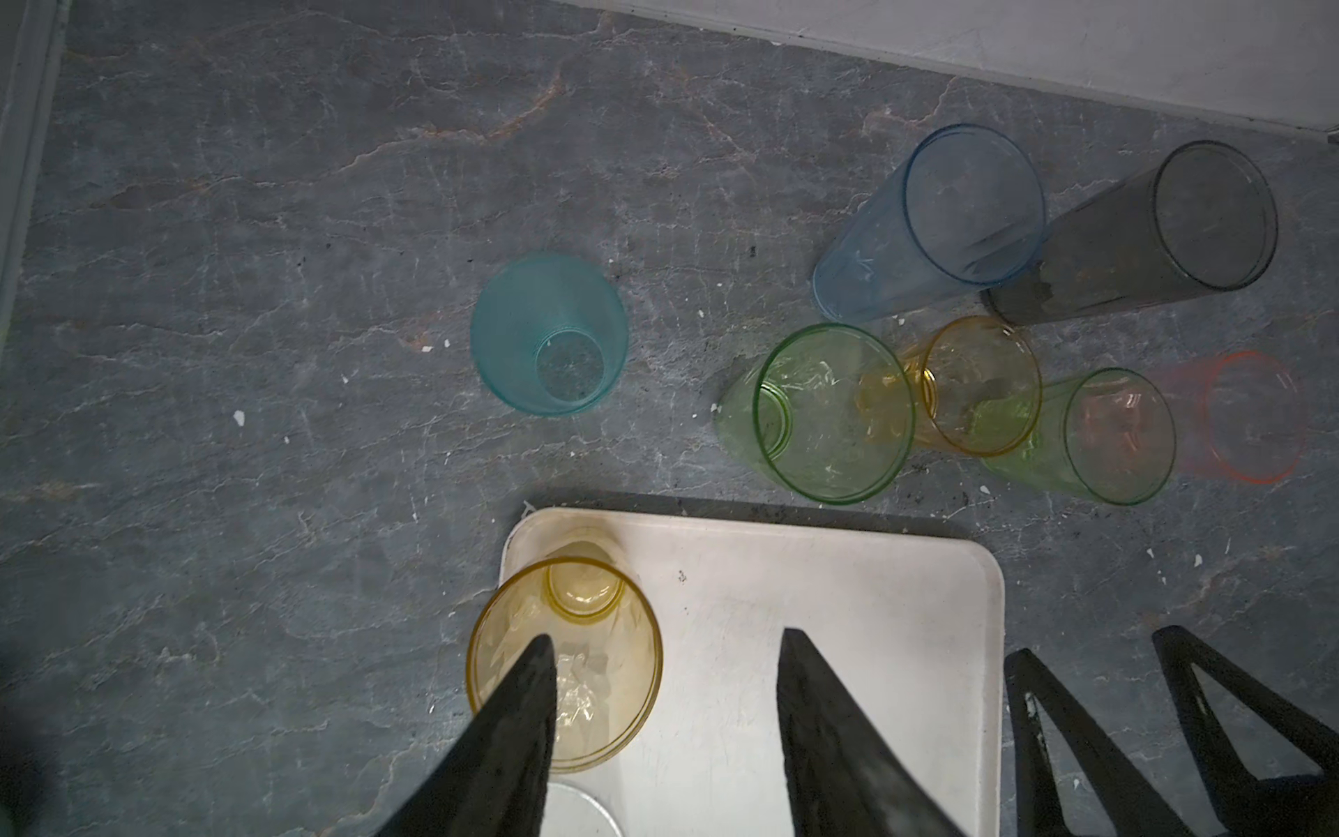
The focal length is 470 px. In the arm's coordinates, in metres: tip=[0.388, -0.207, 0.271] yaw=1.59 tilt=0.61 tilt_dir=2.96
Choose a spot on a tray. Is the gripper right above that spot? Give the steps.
Tray: pixel (895, 602)
Where the gripper would land: (622, 522)
Gap right in the picture ≈ 0.212 m
Gap up in the picture ≈ -0.064 m
Picture right, in the arm's axes = (cos(yaw), sin(yaw)) = (cos(1.59), sin(1.59)) = (-0.019, 1.000)
Picture up, in the arm's axes = (-sin(yaw), cos(yaw)) = (-1.000, -0.019)
Move = gap right × picture right + gap up × picture up = 0.212 × (-0.019, 1.000) + (-0.064) × (-1.000, -0.019) = (0.060, 0.213) m
Goal = tip + move = (0.388, -0.207) + (0.060, 0.213) = (0.448, 0.006) m
Length of the move = √(0.060² + 0.213²) = 0.221 m
Lined up (within 0.02 m)? 0.221 ≥ 0.02, so no
